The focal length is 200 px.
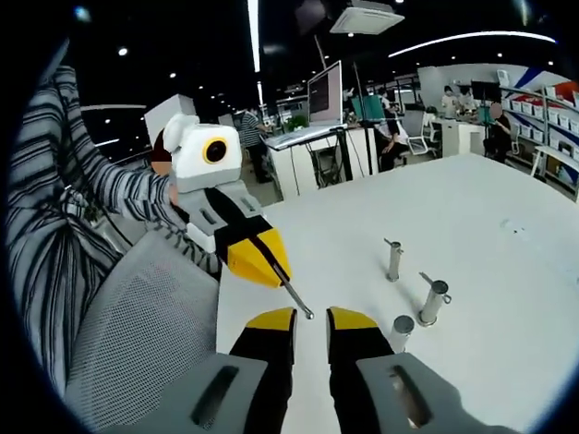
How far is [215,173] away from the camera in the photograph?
0.190 meters

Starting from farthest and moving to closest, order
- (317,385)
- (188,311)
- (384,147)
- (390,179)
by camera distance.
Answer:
(384,147) > (390,179) > (188,311) > (317,385)

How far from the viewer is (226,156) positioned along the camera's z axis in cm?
18.7

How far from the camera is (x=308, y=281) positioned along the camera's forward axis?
285 mm

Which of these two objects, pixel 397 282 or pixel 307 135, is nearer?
pixel 397 282

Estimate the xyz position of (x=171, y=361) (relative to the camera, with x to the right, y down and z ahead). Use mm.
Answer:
(-156, 182, 163)

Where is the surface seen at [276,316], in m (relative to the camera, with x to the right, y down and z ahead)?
(-0.008, 0.055, 0.098)

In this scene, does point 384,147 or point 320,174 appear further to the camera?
point 320,174

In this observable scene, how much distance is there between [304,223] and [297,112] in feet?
15.724

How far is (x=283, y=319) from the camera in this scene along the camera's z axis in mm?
93

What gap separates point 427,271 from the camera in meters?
0.228

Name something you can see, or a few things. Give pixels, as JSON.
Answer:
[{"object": "cotter pin", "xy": [296, 299]}]

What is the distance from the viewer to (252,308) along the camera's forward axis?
0.857 feet

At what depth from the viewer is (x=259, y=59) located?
309.9 cm

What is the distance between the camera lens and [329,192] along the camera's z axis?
565mm

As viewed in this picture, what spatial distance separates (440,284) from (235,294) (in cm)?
28.9

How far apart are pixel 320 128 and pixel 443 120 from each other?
10.839 ft

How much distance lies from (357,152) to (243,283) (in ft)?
6.793
